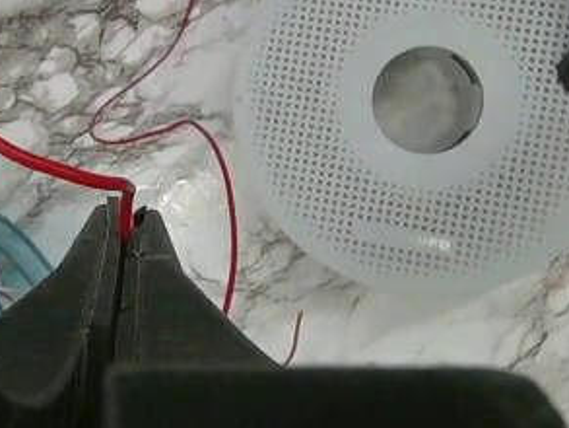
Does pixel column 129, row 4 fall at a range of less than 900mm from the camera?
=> Yes.
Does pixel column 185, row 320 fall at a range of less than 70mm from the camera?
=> No.
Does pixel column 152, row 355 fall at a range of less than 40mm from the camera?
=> No.
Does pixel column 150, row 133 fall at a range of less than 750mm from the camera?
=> Yes.
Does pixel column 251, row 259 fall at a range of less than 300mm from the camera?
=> No.
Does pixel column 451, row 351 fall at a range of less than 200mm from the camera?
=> No.
